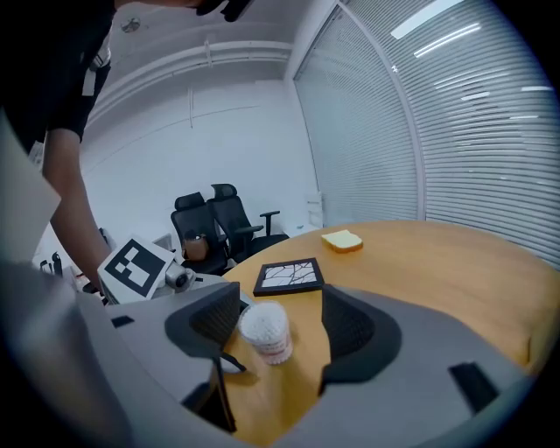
distance camera to the spot at <312, 254> - 40.6 centimetres
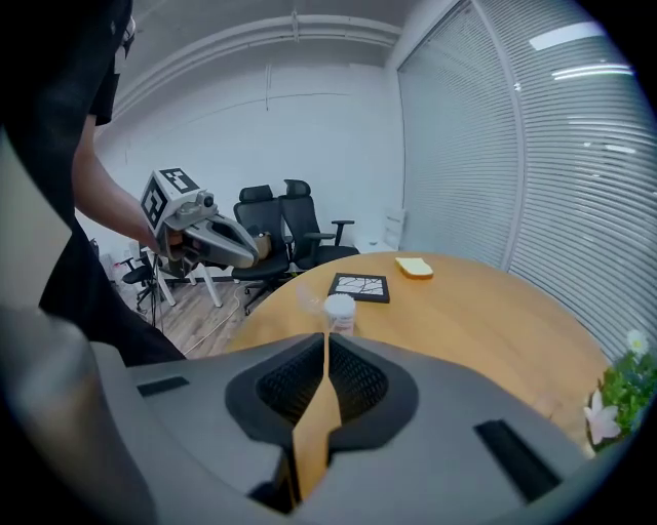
distance camera to the spot at <402, 232> - 151.3 centimetres
